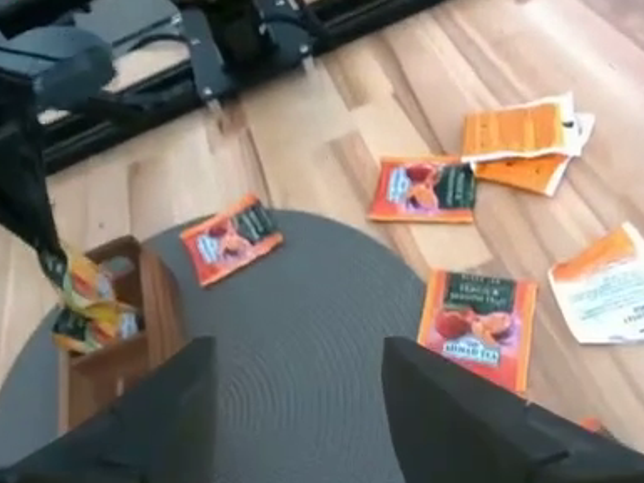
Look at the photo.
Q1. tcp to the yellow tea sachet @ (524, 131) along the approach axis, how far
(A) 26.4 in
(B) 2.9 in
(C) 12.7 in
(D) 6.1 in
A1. C

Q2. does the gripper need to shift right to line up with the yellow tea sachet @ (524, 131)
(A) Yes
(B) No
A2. A

